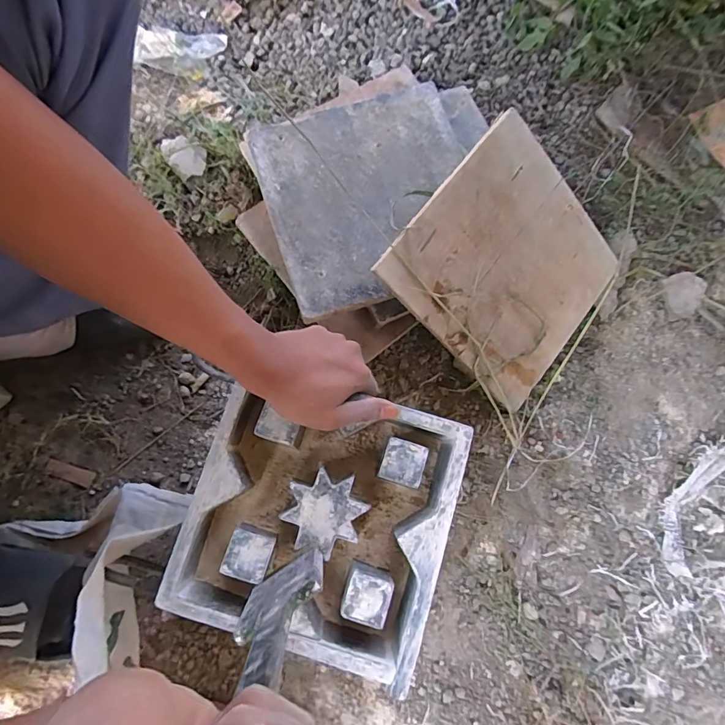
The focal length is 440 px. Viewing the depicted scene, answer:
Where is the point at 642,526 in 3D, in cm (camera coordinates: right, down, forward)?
(33.5, 19.6, 52.2)

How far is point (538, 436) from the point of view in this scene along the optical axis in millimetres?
538

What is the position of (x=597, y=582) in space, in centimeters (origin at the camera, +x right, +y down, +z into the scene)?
(27.6, 25.8, 51.1)

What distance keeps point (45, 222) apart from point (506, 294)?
436mm

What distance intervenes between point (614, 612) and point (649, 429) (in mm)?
220

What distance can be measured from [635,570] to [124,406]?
0.645m

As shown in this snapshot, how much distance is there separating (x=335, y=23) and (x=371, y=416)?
23.13 inches

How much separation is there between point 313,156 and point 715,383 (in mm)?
579

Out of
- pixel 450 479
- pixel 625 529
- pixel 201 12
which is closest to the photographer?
pixel 450 479

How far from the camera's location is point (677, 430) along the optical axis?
0.546m

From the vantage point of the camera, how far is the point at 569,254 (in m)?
0.533

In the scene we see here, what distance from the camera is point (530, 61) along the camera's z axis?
0.635 metres

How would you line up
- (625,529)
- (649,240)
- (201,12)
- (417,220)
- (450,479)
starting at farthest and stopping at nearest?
(201,12)
(649,240)
(625,529)
(417,220)
(450,479)

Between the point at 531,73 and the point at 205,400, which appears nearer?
the point at 205,400

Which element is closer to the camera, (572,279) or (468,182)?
(468,182)

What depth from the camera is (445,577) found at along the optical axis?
0.505m

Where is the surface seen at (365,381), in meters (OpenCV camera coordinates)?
(0.003, 0.018, 0.397)

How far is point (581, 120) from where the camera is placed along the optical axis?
2.039 feet

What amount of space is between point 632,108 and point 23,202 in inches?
27.83

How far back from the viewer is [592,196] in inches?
23.84

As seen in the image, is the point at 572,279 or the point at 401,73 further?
the point at 401,73

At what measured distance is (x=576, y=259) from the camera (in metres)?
0.538

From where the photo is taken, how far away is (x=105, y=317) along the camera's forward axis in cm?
48.7
